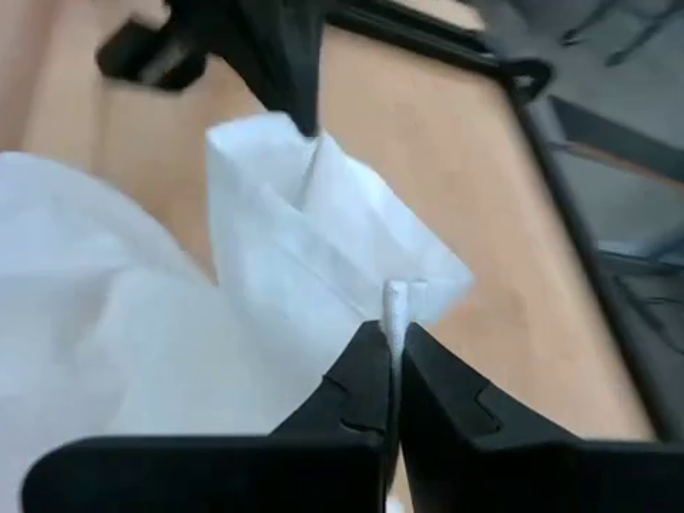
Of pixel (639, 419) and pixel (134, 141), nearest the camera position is pixel (134, 141).
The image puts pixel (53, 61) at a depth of 36.6cm.
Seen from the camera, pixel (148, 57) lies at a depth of 25.8cm.
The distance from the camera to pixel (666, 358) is 194.6cm.
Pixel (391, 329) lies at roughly 9.8cm from the camera.
